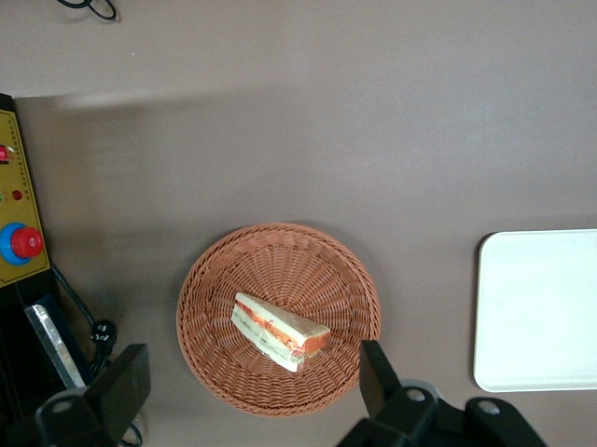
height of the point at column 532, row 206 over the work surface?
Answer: Its height is 0 millimetres.
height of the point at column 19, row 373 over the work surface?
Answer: Its height is 87 millimetres.
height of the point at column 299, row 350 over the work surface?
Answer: Its height is 113 millimetres.
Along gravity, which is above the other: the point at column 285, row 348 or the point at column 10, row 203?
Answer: It's the point at column 285, row 348.
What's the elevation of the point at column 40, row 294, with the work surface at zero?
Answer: Its height is 36 millimetres.
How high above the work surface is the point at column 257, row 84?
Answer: Its height is 0 millimetres.
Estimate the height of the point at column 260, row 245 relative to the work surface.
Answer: Its height is 15 millimetres.
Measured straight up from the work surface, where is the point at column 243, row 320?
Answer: Its height is 44 millimetres.
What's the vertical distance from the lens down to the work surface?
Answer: The camera is at 550 millimetres.
